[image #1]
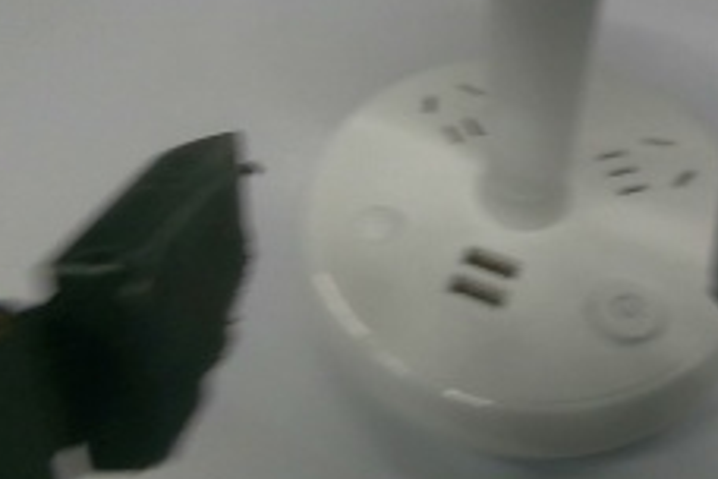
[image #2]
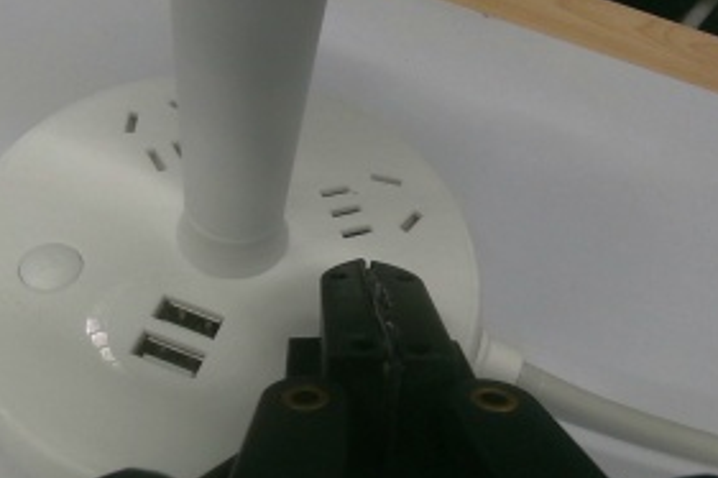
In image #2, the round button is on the left.
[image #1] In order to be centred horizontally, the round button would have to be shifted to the left.
